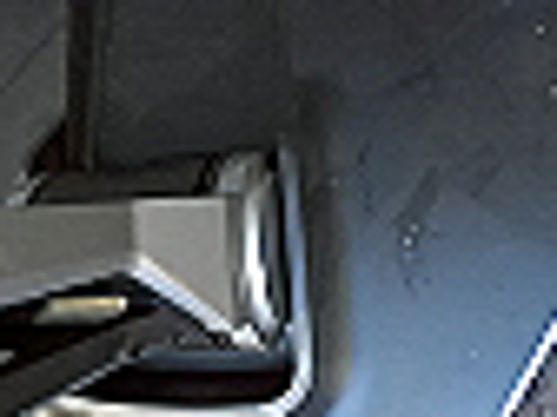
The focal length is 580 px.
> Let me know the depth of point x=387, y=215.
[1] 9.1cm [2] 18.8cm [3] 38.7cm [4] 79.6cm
[3]
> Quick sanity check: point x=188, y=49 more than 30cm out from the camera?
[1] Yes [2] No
[1]
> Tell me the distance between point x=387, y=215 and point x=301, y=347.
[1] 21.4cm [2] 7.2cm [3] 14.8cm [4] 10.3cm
[4]
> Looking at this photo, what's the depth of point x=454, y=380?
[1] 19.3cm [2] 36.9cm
[2]
